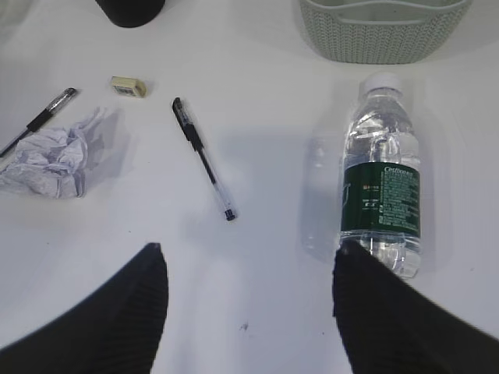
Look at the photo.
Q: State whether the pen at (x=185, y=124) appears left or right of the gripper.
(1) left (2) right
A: 1
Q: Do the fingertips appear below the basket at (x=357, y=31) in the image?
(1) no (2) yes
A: 2
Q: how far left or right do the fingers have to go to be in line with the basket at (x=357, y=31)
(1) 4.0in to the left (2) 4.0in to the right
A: 2
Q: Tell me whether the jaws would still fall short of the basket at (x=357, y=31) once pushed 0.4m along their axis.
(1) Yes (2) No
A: 2
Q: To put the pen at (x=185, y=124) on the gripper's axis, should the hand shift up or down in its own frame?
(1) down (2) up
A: 1
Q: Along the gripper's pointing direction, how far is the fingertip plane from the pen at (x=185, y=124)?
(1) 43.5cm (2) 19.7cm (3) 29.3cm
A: 3
